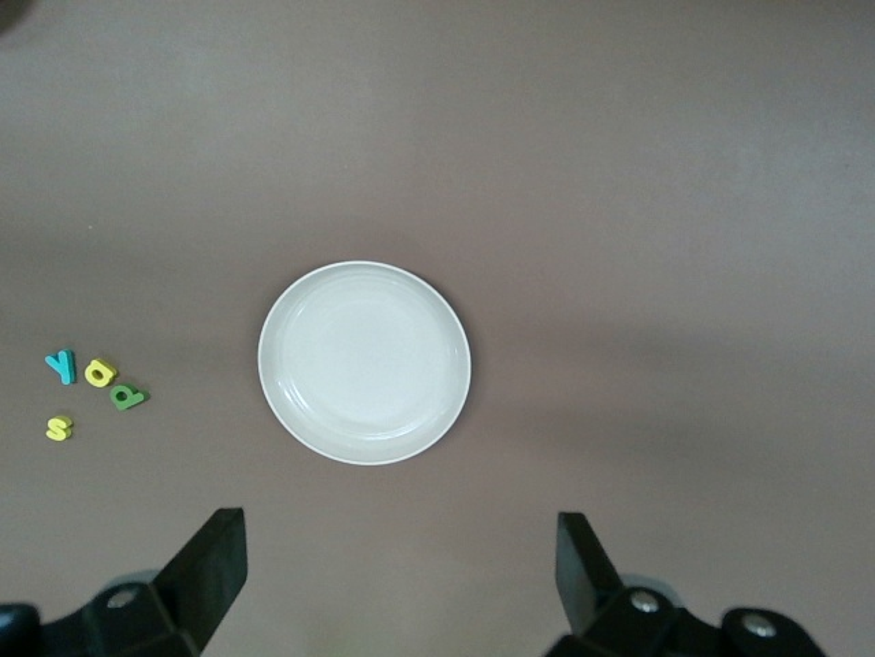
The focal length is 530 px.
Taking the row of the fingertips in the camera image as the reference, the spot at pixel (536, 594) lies below it.
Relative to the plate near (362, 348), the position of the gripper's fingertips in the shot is lower.
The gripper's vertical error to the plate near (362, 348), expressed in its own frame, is 0.3cm up.
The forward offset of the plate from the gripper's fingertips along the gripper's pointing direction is 34.8cm.
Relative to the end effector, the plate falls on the left.
